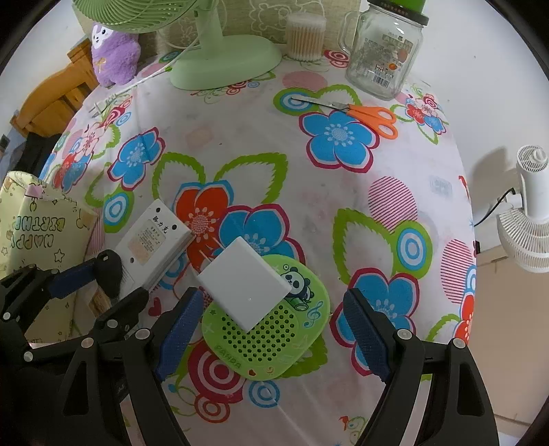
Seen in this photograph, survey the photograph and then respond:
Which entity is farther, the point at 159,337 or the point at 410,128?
the point at 410,128

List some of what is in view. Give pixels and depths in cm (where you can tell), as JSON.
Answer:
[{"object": "white fan", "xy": [528, 213]}, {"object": "green panda speaker", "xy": [275, 343], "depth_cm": 13.3}, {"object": "purple plush", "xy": [115, 53]}, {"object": "white plug adapter", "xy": [245, 285], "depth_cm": 12.0}, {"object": "cotton swab tub", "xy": [305, 38]}, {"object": "glass jar mug", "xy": [384, 51]}]

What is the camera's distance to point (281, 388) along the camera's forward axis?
129 millimetres

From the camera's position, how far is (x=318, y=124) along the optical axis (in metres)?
0.194

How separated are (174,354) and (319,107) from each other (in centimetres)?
25.4

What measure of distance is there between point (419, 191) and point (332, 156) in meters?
0.096

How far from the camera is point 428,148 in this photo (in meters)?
0.187

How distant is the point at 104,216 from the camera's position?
0.173 metres

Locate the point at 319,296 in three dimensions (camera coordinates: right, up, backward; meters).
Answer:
(0.033, -0.043, -0.141)

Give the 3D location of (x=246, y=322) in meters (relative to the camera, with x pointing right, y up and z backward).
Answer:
(-0.015, -0.050, -0.114)

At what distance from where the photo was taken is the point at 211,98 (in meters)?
0.213

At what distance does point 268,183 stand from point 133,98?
0.291m

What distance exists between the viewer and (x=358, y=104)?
20.6cm

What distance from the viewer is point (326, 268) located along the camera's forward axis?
0.154m

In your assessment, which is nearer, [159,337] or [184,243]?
[159,337]

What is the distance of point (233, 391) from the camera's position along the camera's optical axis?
0.128m

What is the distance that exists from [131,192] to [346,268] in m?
0.214

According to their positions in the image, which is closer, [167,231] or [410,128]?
[167,231]
